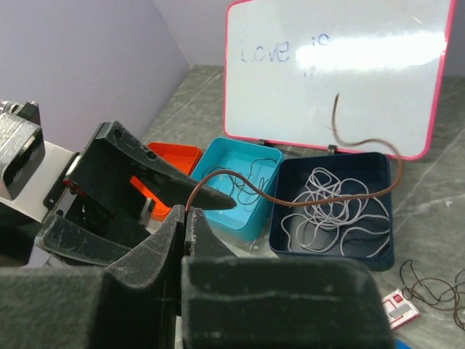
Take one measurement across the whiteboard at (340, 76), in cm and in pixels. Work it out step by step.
True span ≈ 40.2 cm
Opposite edges: (225, 73), (441, 80)
Span in pixels = √((441 − 225)² + (80 − 73)²) = 216 px
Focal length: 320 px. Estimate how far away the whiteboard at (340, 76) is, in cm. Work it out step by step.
Depth = focal length × true span ÷ span in pixels = 320 × 40.2 ÷ 216 = 59.6 cm
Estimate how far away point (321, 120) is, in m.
0.59
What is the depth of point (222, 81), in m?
0.92
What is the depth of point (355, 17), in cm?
52.4
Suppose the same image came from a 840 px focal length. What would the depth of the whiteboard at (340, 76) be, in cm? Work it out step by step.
Depth = focal length × true span ÷ span in pixels = 840 × 40.2 ÷ 216 = 156.3 cm
